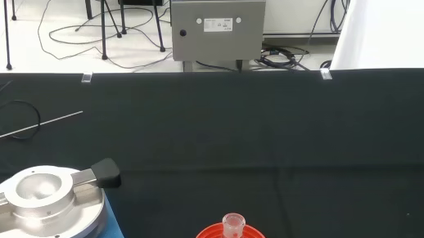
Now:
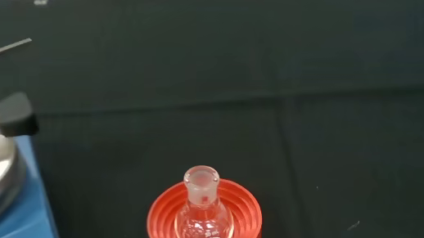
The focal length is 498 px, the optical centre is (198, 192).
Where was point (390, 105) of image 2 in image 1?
[353, 179]
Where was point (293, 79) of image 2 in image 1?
[285, 156]
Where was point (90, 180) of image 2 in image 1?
[141, 220]
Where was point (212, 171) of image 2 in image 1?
[240, 217]
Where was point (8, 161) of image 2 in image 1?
[101, 204]
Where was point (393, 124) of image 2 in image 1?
[355, 193]
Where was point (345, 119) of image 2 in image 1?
[322, 187]
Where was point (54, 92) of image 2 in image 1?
[107, 154]
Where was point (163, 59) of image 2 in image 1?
[188, 134]
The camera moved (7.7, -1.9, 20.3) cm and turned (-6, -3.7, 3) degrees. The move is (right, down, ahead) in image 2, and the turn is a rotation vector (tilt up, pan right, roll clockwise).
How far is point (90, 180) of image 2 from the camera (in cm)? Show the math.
Same point in image 1: (141, 220)
Lens distortion: small
Without the rotation = (141, 220) rotated by (6, 3.7, -3) degrees = (174, 170)
Parallax in x = 174 - 90 = 84 px
Pixels from centre = 174 - 198 = -24 px
Depth = (focal length * move right - pixels from centre * move ahead) / parallax = (498 * 7.7 - (-24) * 20.3) / 84 = (3834.6 - (-487.2)) / 84 = 4321.8 / 84 = 51.5 cm
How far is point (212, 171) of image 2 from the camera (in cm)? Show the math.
Same point in image 1: (240, 217)
Lens distortion: small
Without the rotation = (240, 217) rotated by (6, 3.7, -3) degrees = (273, 162)
Parallax in x = 273 - 212 = 61 px
Pixels from centre = 273 - 198 = 75 px
Depth = (focal length * move right - pixels from centre * move ahead) / parallax = (498 * 7.7 - 75 * 20.3) / 61 = (3834.6 - 1522.5) / 61 = 2312.1 / 61 = 37.9 cm
